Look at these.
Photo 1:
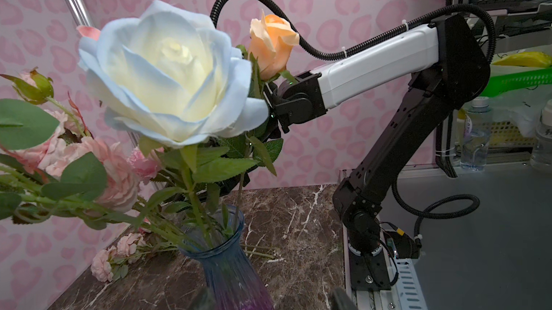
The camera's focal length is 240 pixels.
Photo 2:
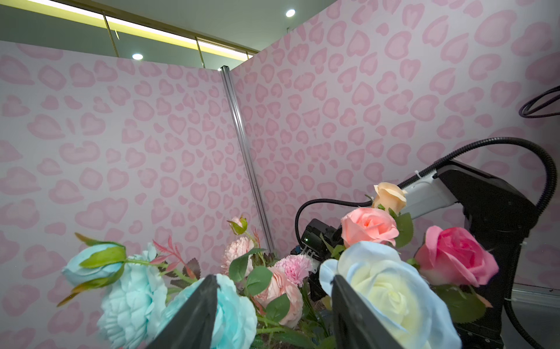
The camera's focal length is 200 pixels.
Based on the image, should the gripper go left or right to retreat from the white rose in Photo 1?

right

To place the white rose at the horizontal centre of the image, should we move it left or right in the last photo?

left

